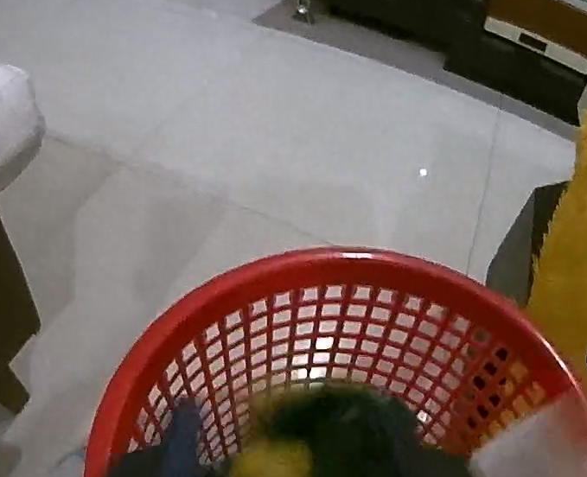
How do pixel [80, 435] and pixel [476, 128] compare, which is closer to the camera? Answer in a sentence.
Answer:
From the camera's viewpoint, the closer of pixel [80, 435] and pixel [476, 128] is pixel [80, 435].
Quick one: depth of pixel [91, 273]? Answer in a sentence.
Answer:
In camera coordinates, pixel [91, 273] has a depth of 71.8 cm.
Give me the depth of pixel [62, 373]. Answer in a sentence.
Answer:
The camera depth at pixel [62, 373] is 60.5 cm.
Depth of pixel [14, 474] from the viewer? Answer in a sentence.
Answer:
Measured from the camera, pixel [14, 474] is 50.3 cm away.
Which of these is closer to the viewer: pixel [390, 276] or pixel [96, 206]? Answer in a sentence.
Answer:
Of pixel [390, 276] and pixel [96, 206], the lower depth value goes to pixel [390, 276].
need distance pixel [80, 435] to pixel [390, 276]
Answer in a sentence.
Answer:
The estimated distance from pixel [390, 276] to pixel [80, 435] is 47.0 cm.
